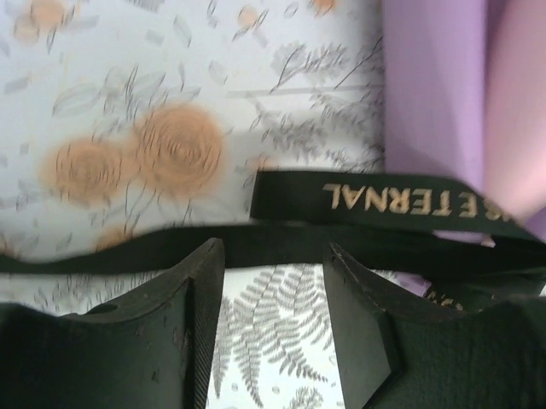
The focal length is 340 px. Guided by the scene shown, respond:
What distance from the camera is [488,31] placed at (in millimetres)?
154

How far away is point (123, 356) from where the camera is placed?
53mm

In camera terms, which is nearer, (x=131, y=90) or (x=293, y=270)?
(x=131, y=90)

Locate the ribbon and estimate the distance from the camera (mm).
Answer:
[375,198], 149 mm

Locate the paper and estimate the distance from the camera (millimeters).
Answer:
(435, 85), 159 millimeters

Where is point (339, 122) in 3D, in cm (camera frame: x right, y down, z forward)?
(4.1, -4.9, 19.5)

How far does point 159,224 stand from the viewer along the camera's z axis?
164mm

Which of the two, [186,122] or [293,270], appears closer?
[186,122]

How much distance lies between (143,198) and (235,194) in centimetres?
4.6

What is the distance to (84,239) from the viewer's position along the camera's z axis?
0.501 ft

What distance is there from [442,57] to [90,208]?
17.8 cm

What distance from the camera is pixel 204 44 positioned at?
0.165 m

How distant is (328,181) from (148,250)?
9.1 cm

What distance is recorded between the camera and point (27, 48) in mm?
140

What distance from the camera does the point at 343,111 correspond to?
0.196 meters

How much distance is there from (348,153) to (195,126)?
0.090 meters

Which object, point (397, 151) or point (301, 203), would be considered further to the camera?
point (397, 151)

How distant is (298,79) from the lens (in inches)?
7.25

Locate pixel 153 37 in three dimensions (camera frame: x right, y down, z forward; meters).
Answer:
(-0.055, -0.079, 0.157)
